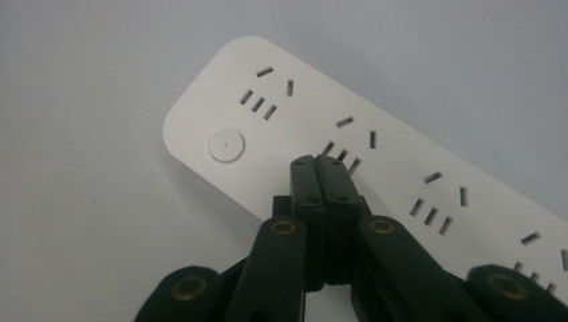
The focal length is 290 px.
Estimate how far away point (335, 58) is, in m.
0.168
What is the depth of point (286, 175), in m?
0.120
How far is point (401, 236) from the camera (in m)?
0.067
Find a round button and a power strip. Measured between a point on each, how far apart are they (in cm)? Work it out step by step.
Round button: pixel (225, 141), depth ~ 12.2 cm
Power strip: pixel (263, 112), depth ~ 12.6 cm
Difference across the image ~ 2.0 cm
Depth difference = 12.6 - 12.2 = 0.4 cm
Straight-line distance = sqrt(difference across the image**2 + depth difference**2) = sqrt(2.0**2 + 0.4**2) = 2.0 cm
